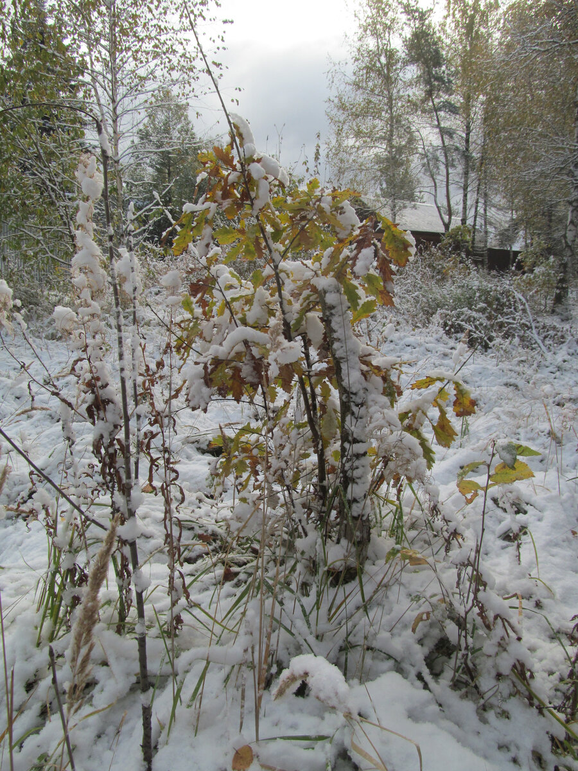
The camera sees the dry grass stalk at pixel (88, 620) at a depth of 80.3 cm.
